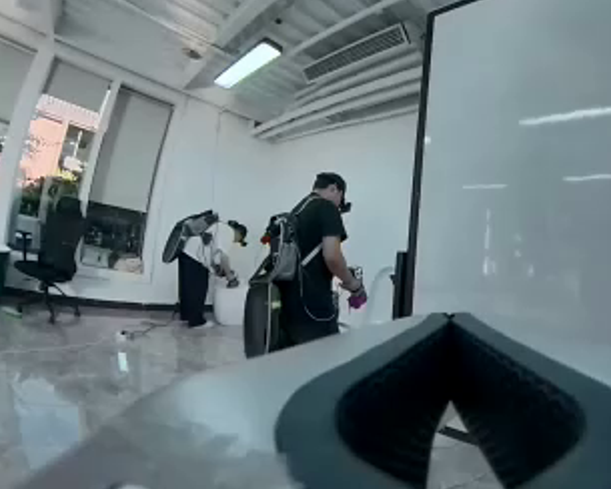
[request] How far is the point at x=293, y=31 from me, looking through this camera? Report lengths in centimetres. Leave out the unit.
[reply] 224.1
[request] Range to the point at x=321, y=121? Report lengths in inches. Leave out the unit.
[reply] 124.2
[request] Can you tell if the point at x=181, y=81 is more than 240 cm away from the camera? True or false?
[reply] True.
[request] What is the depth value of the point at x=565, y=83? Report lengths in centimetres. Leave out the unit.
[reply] 30.2
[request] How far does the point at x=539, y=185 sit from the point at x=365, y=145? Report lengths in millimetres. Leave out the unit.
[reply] 2536
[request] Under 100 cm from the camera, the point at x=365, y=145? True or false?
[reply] False.
